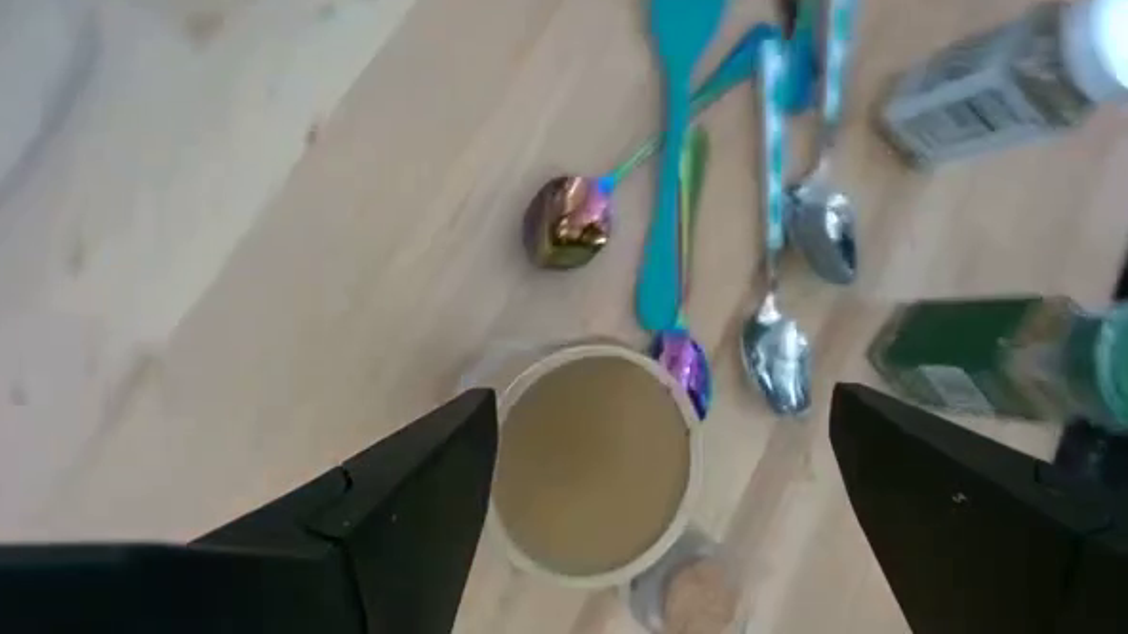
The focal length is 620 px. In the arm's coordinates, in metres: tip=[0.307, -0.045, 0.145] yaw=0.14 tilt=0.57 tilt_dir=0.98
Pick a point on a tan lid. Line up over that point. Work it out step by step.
Tan lid: pixel (595, 461)
Spot straight below the gripper: (588, 390)
Error right in the picture ≈ 0.002 m
Error up in the picture ≈ -0.016 m
Picture right, in the arm's axes = (cos(yaw), sin(yaw)) = (cos(0.14), sin(0.14)) = (0.990, 0.140)
Picture up, in the arm's axes = (-sin(yaw), cos(yaw)) = (-0.140, 0.990)
Move = error right * picture right + error up * picture up = 0.002 * (0.990, 0.140) + (-0.016) * (-0.140, 0.990) = (0.004, -0.016) m
New position = tip + move = (0.307, -0.045) + (0.004, -0.016) = (0.311, -0.061) m
Distance to move = sqrt(0.004^2 + (-0.016)^2) = 0.016 m
Lined up before the move (within 0.02 m)? 0.016 < 0.02, so yes
